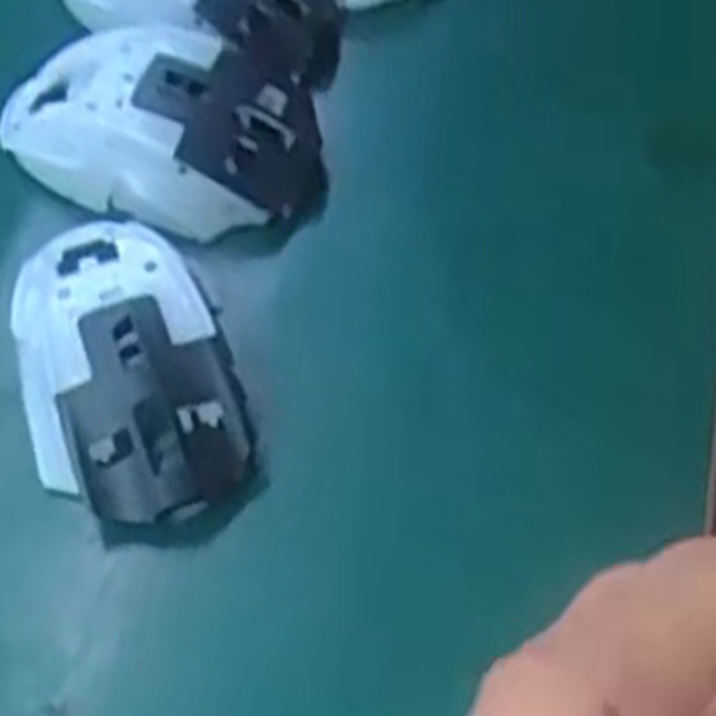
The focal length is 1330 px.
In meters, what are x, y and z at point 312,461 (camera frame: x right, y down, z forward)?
(-0.015, 0.034, 0.438)

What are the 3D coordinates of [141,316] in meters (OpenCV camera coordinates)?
(-0.068, -0.013, 0.422)

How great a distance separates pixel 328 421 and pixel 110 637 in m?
0.098

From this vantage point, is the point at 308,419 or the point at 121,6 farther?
the point at 121,6

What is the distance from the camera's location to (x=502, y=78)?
0.532 m

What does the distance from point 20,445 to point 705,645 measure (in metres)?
0.283

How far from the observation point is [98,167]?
0.473 metres

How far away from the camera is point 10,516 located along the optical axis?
0.422 meters

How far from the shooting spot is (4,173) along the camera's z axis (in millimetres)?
507

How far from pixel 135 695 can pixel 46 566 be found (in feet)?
0.169

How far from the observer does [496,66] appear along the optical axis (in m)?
0.540

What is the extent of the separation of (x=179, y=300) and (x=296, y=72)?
0.428ft

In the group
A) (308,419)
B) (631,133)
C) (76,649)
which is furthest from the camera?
(631,133)

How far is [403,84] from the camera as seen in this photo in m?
0.529

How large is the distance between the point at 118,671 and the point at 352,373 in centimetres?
12.2

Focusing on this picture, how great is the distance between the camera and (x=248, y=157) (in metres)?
0.479

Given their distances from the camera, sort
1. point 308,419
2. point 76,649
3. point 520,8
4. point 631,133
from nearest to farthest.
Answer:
point 76,649 < point 308,419 < point 631,133 < point 520,8

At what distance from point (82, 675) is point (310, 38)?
0.261 metres

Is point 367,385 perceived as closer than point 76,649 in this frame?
No

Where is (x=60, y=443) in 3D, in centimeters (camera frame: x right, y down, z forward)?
(-9.2, 2.6, 41.7)

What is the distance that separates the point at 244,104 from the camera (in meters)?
0.484

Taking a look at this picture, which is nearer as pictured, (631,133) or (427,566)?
(427,566)

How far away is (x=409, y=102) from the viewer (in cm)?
52.3
